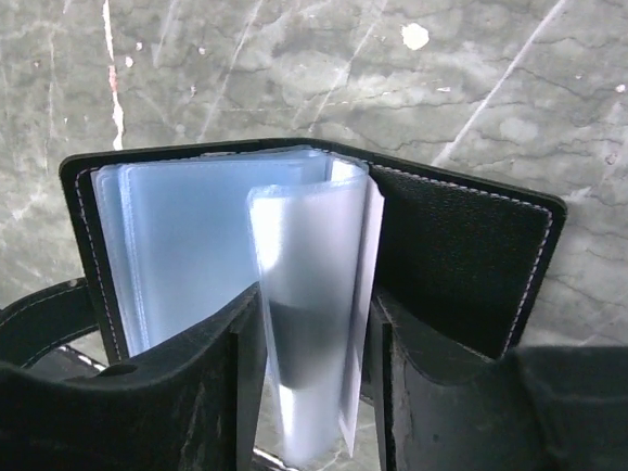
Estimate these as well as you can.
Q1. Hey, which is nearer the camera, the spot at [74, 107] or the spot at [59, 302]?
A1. spot at [59, 302]

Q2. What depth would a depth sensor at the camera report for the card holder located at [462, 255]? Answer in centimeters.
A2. 13.6

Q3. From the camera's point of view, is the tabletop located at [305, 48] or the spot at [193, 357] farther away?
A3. tabletop located at [305, 48]

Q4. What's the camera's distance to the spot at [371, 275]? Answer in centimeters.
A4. 12.7

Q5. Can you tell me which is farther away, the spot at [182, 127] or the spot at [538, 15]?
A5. spot at [182, 127]

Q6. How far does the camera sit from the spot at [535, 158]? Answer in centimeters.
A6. 12.0

